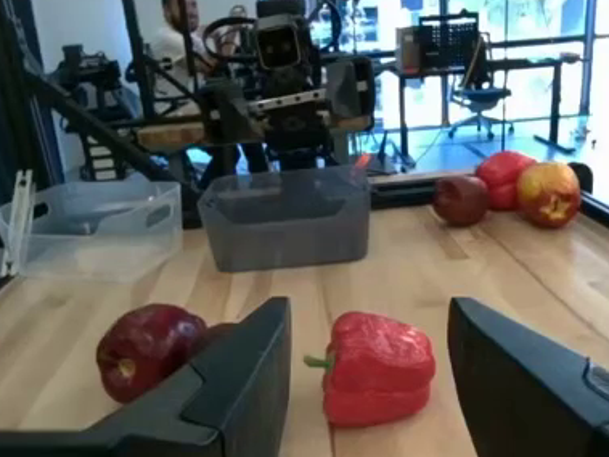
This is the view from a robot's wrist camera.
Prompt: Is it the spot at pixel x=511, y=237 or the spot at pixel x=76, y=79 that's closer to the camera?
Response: the spot at pixel x=511, y=237

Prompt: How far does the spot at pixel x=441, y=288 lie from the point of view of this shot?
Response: about 51.6 cm

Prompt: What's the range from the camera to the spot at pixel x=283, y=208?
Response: about 63.3 cm

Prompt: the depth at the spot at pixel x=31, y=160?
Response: about 72.2 cm

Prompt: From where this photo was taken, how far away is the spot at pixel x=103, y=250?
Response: about 63.5 cm

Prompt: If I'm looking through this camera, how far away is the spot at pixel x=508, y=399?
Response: about 7.7 cm

